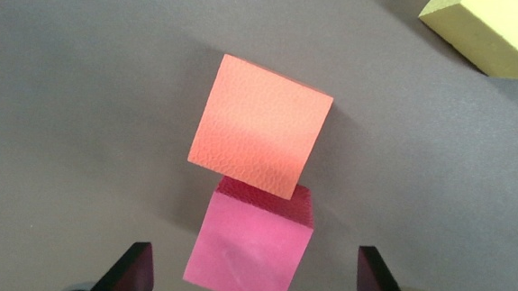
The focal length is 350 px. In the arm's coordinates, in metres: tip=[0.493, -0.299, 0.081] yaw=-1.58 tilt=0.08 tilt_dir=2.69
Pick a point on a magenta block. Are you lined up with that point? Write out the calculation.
Magenta block: at (255, 231)
Where the gripper would land: (261, 233)
Error right in the image ≈ -0.003 m
Error up in the image ≈ 0.001 m
Image right, in the arm's axes = (cos(yaw), sin(yaw)) = (cos(-1.58), sin(-1.58)) = (-0.009, -1.000)
Image up, in the arm's axes = (-sin(yaw), cos(yaw)) = (1.000, -0.009)
Move = error right × image right + error up × image up = -0.003 × (-0.009, -1.000) + 0.001 × (1.000, -0.009) = (0.001, 0.003) m
Goal = tip + move = (0.493, -0.299) + (0.001, 0.003) = (0.494, -0.296) m
Distance to move = √(0.001² + 0.003²) = 0.003 m
Lined up (within 0.02 m)? 0.003 < 0.02, so yes
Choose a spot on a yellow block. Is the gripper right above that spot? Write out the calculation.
Yellow block: at (497, 10)
Where the gripper would land: (261, 233)
Error right in the image ≈ 0.118 m
Error up in the image ≈ 0.116 m
Image right, in the arm's axes = (cos(yaw), sin(yaw)) = (cos(-1.58), sin(-1.58)) = (-0.009, -1.000)
Image up, in the arm's axes = (-sin(yaw), cos(yaw)) = (1.000, -0.009)
Move = error right × image right + error up × image up = 0.118 × (-0.009, -1.000) + 0.116 × (1.000, -0.009) = (0.115, -0.119) m
Goal = tip + move = (0.493, -0.299) + (0.115, -0.119) = (0.608, -0.418) m
Distance to move = √(0.115² + (-0.119)²) = 0.165 m
Lined up (within 0.02 m)? 0.165 ≥ 0.02, so no
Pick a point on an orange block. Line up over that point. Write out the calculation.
Orange block: at (261, 121)
Where the gripper would land: (261, 233)
Error right in the image ≈ 0.002 m
Error up in the image ≈ 0.064 m
Image right, in the arm's axes = (cos(yaw), sin(yaw)) = (cos(-1.58), sin(-1.58)) = (-0.009, -1.000)
Image up, in the arm's axes = (-sin(yaw), cos(yaw)) = (1.000, -0.009)
Move = error right × image right + error up × image up = 0.002 × (-0.009, -1.000) + 0.064 × (1.000, -0.009) = (0.064, -0.003) m
Goal = tip + move = (0.493, -0.299) + (0.064, -0.003) = (0.557, -0.302) m
Distance to move = √(0.064² + (-0.003)²) = 0.064 m
Lined up before moving (within 0.02 m)? 0.064 ≥ 0.02, so no
